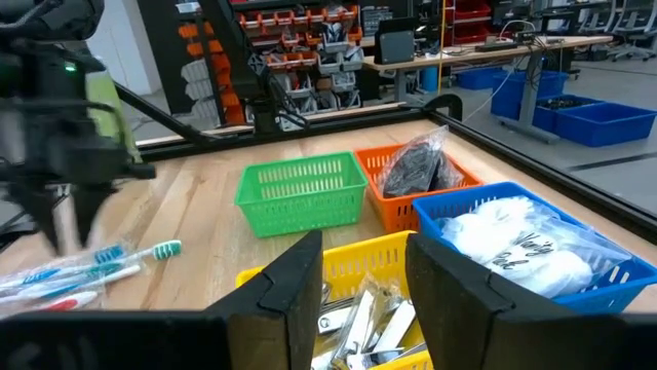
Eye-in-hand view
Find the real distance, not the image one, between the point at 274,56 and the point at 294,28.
about 0.233 m
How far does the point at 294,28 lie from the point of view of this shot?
about 2.324 m
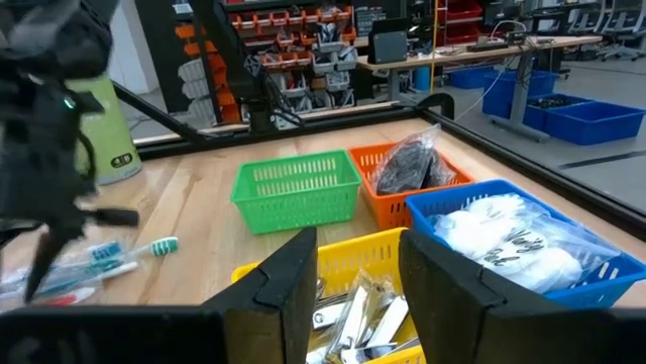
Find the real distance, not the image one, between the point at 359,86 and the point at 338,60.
about 0.626 m
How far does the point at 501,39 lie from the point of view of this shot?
about 2.782 m
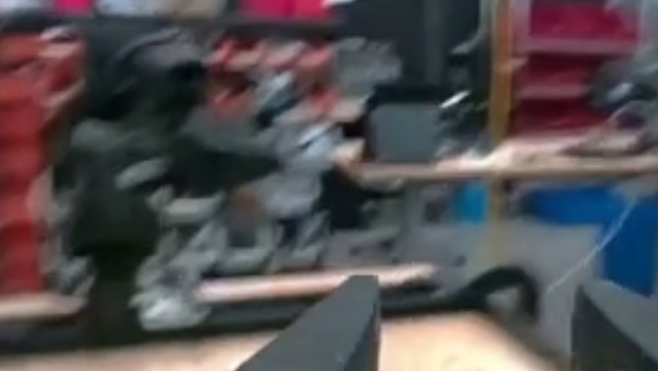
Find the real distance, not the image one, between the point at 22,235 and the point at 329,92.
about 1.137 m
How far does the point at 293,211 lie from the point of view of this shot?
about 2.561 m
